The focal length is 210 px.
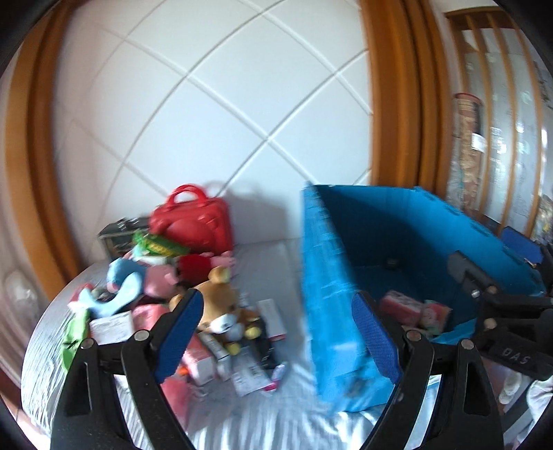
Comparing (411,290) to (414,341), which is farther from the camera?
(411,290)

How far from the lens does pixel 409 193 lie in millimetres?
610

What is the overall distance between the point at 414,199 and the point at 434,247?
0.190 meters

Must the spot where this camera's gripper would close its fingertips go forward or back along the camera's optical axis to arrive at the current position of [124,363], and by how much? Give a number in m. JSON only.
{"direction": "back", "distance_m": 0.080}

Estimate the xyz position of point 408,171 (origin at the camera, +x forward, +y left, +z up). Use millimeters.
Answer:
(746, -561, 267)

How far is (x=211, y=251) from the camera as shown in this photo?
71.6 centimetres

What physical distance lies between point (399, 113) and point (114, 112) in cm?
116.6

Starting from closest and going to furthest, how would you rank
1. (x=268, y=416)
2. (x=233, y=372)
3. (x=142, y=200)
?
(x=268, y=416), (x=233, y=372), (x=142, y=200)

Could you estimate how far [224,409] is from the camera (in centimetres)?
30.4

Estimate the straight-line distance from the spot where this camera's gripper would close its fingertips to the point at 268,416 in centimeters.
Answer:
35.2

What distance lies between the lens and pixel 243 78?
632 millimetres

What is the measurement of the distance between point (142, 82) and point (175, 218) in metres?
0.584

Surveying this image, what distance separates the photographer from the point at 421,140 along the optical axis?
719 mm

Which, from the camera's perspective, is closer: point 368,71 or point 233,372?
point 233,372

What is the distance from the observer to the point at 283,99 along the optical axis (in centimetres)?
69.3

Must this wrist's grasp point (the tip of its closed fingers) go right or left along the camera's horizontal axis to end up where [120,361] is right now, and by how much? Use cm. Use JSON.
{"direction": "left", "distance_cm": 6.1}

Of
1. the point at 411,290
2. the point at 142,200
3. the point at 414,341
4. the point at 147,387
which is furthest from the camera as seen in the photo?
the point at 142,200

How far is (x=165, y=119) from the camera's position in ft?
2.104

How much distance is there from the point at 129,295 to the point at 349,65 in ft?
3.574

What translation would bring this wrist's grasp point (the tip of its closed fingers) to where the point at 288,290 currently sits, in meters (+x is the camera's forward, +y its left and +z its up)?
(0.504, -0.037, -0.136)

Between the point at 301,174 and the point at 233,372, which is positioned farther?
the point at 301,174

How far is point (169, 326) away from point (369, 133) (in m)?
0.981

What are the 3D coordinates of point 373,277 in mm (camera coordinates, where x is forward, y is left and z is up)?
(659, -330, -145)

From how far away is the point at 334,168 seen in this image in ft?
2.770

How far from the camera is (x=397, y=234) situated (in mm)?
667

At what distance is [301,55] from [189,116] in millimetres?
501

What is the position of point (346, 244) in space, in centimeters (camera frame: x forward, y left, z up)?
(69.4, -24.1, -3.6)
